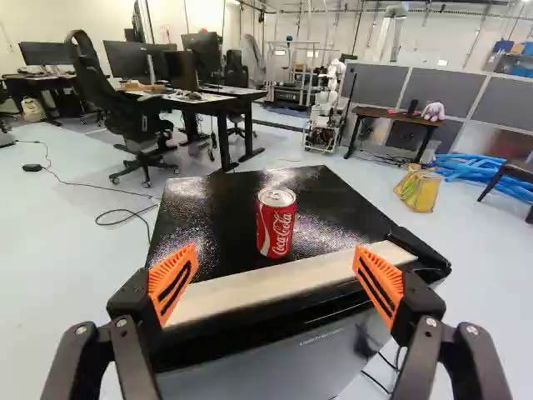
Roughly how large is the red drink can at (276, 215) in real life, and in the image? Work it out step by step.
Actual span ≈ 11.2 cm
Edges: (276, 188), (276, 257)
Span in pixels = 257 - 188 = 69 px
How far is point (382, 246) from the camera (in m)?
0.36
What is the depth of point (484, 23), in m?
4.81
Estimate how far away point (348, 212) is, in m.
0.45
